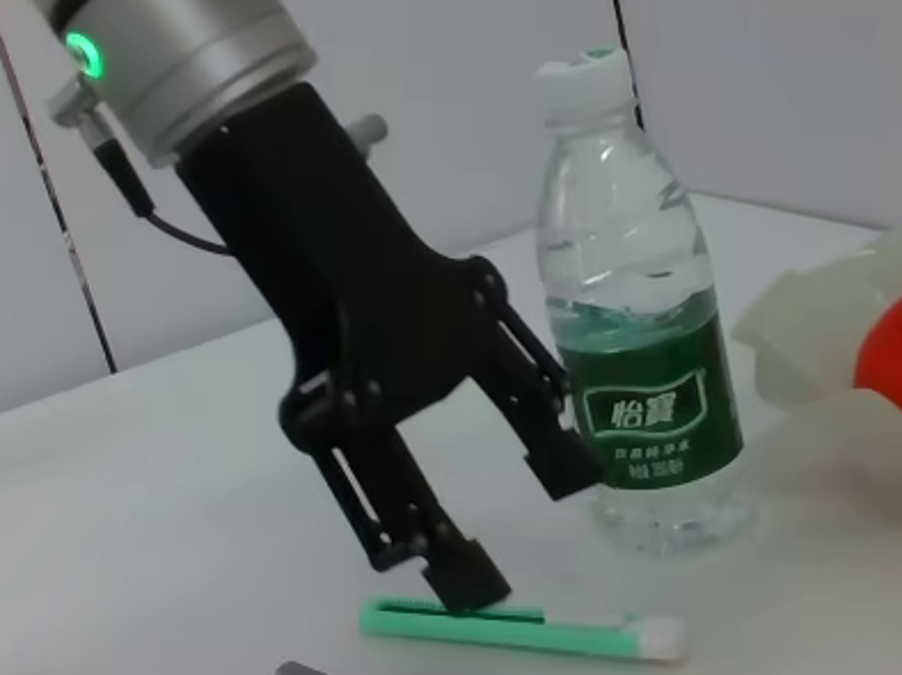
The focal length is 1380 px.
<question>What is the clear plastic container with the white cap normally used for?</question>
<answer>Holding drinking water</answer>
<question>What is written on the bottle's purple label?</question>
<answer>The bottle's label is actually green, with white Chinese characters on it.</answer>
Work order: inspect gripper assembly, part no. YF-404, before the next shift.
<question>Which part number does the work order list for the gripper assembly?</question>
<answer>The work order lists part number YF-404.</answer>
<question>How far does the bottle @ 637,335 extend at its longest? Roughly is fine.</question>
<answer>7 inches</answer>
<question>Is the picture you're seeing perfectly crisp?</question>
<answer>No, it looks somewhat soft and blurry, with fine details smeared.</answer>
